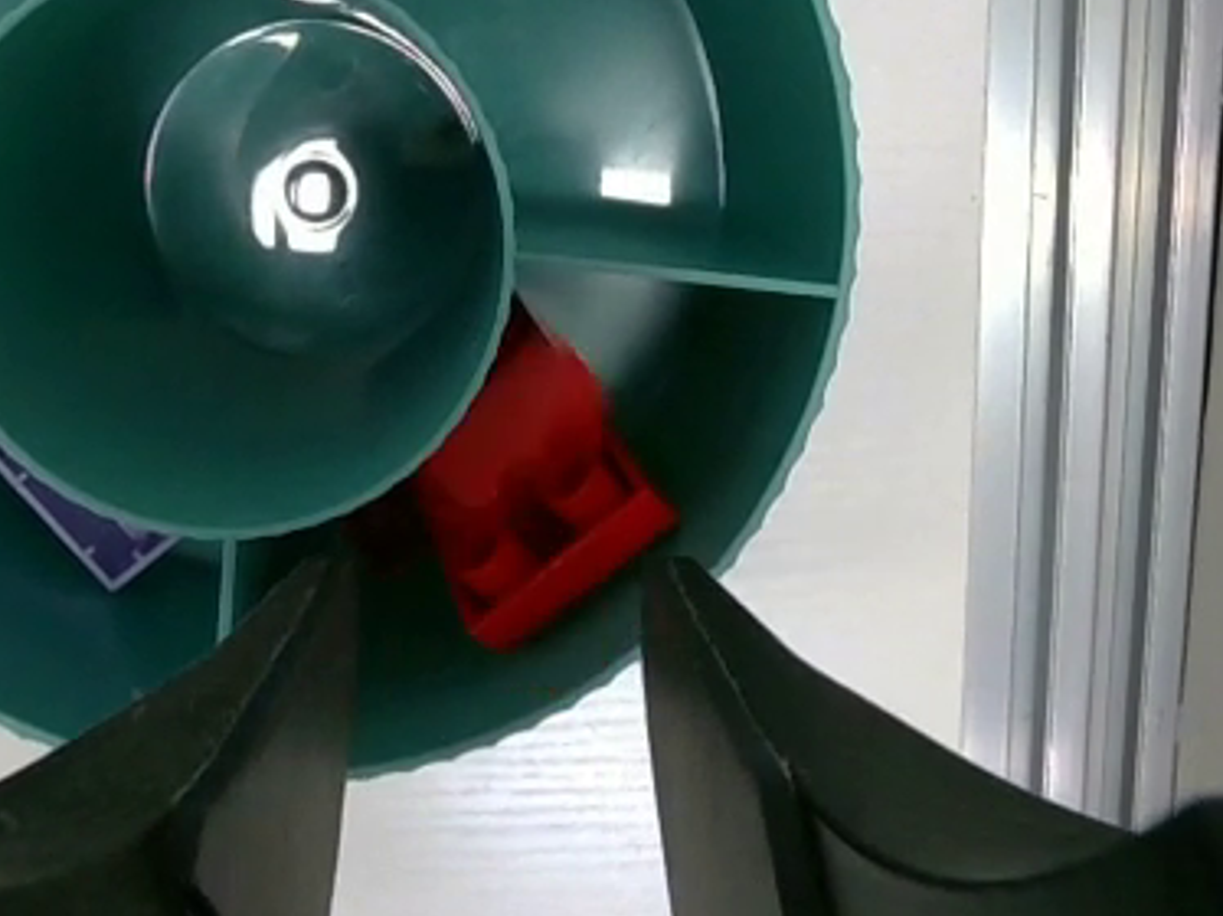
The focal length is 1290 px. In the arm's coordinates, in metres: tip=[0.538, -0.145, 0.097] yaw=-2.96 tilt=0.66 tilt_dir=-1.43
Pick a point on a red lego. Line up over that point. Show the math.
Red lego: pixel (537, 502)
Where the gripper would land: (489, 493)
Gap right in the image ~ 0.007 m
Gap up in the image ~ -0.001 m
Image right, in the arm's axes = (cos(yaw), sin(yaw)) = (cos(-2.96), sin(-2.96)) = (-0.984, -0.181)
Image up, in the arm's axes = (-sin(yaw), cos(yaw)) = (0.181, -0.984)
Move = gap right * image right + gap up * image up = 0.007 * (-0.984, -0.181) + (-0.001) * (0.181, -0.984) = (-0.007, 0.000) m
Target = tip + move = (0.538, -0.145) + (-0.007, 0.000) = (0.531, -0.145) m
Length of the move = sqrt((-0.007)**2 + 0.000**2) = 0.007 m
Lined up to begin with (within 0.02 m)? 0.007 < 0.02, so yes
